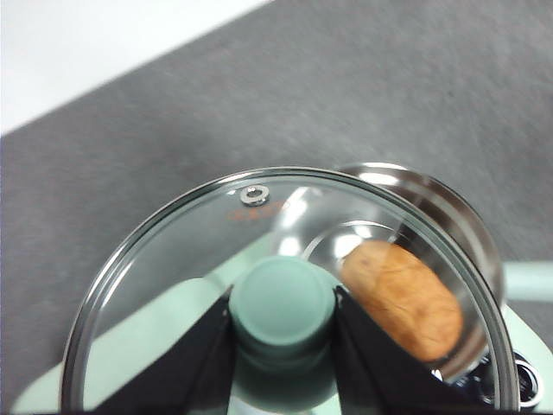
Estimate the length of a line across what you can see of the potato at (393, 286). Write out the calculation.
Actual span ≈ 5.4 cm
Endpoints: (355, 248), (453, 346)
Span in pixels = √((453 − 355)² + (346 − 248)²) = 139 px
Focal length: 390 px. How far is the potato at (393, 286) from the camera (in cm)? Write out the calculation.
Depth = focal length × actual span ÷ span in pixels = 390 × 5.4 ÷ 139 = 15.2 cm
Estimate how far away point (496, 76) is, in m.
0.519
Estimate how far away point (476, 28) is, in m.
0.558
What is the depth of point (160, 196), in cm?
43.6
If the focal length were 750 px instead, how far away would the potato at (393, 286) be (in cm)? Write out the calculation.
Depth = focal length × actual span ÷ span in pixels = 750 × 5.4 ÷ 139 = 29.1 cm
